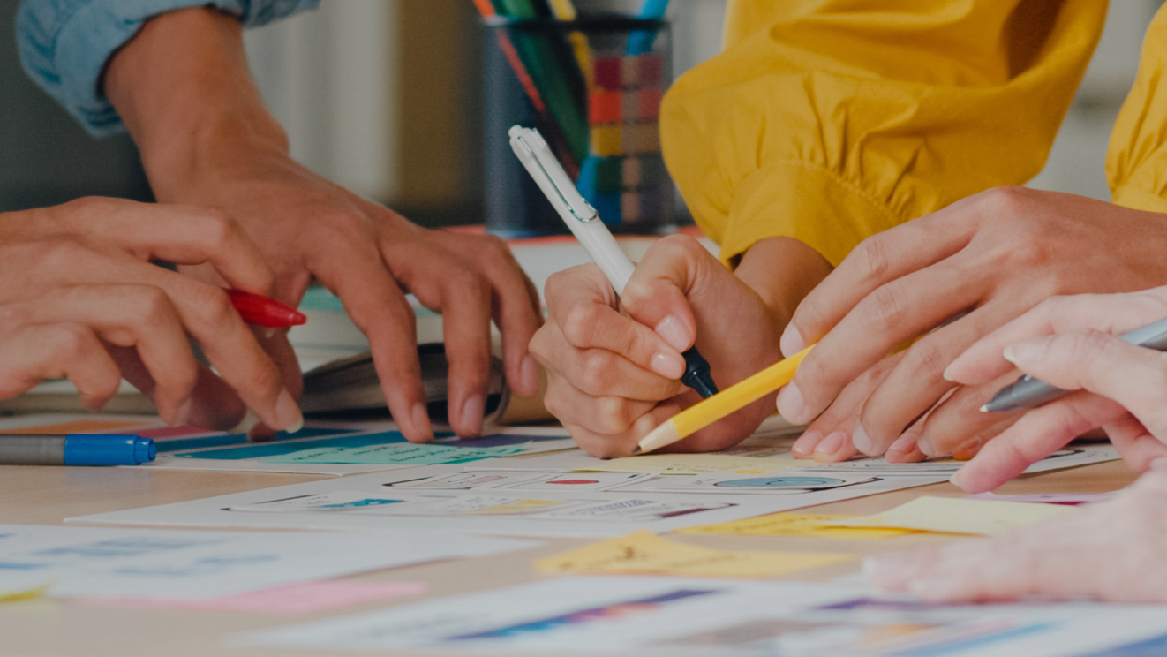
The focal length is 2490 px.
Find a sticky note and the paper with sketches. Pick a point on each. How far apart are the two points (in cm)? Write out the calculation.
Sticky note: pixel (678, 560), depth ≈ 70.0 cm
Paper with sketches: pixel (517, 502), depth ≈ 81.8 cm
Difference in the image plane ≈ 4.1 cm
Depth difference = 81.8 − 70.0 = 11.8 cm
Total distance = √(difference in the image plane² + depth difference²) = √(4.1² + 11.8²) = 12.5 cm
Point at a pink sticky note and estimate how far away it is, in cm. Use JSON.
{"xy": [286, 599], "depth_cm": 66.9}
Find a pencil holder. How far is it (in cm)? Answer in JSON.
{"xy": [598, 112], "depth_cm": 134.1}
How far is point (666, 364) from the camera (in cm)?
93.3
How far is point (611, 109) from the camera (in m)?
1.343
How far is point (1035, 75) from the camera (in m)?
1.164
